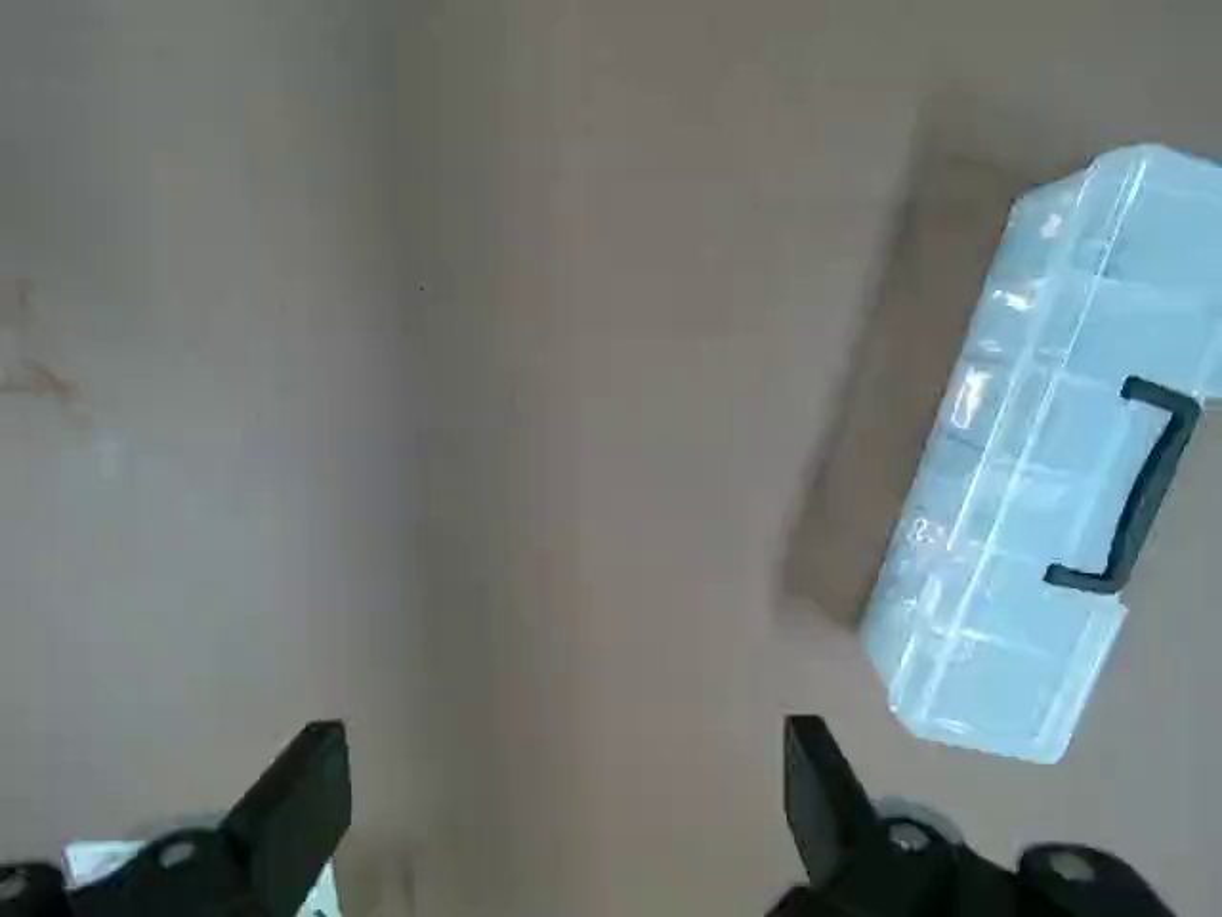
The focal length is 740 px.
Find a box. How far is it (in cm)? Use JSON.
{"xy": [1056, 449], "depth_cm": 46.0}
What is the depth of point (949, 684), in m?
0.496
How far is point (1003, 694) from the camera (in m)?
0.492
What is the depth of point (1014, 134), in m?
0.491
